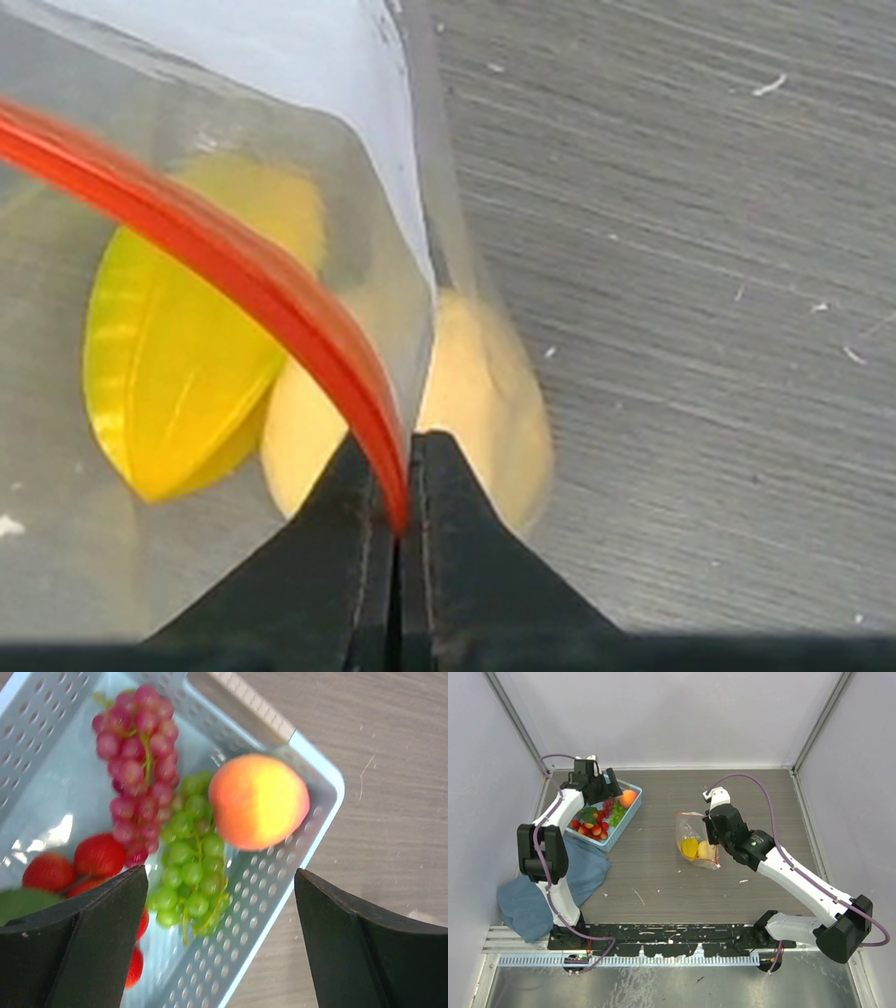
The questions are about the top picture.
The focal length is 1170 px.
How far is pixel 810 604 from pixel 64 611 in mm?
225

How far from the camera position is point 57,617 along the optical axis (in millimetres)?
342

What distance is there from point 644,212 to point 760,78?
5.9cm

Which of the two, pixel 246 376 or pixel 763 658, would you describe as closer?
pixel 763 658

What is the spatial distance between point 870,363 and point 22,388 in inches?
10.26

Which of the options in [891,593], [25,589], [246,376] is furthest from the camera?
[891,593]

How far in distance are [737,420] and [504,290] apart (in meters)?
0.082

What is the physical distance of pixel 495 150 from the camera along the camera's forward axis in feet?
1.197

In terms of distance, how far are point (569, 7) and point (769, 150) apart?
3.07 inches

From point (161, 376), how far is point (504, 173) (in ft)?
0.427

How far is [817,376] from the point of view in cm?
36.8

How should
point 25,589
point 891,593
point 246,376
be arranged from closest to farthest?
point 246,376
point 25,589
point 891,593

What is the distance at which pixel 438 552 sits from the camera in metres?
0.101

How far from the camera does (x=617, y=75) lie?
37.0 cm

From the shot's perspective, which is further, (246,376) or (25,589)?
(25,589)

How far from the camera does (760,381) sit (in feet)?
1.201

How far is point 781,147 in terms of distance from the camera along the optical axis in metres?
0.373

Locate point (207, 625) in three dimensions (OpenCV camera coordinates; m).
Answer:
(-0.017, 0.021, 0.085)

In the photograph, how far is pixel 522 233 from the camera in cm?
36.3

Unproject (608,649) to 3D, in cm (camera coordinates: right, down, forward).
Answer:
(0.5, 0.9, 3.5)

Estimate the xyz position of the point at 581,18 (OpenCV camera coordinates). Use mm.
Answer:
(42, -101, 371)

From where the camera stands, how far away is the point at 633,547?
1.175 feet

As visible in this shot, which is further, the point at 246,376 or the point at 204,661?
the point at 246,376
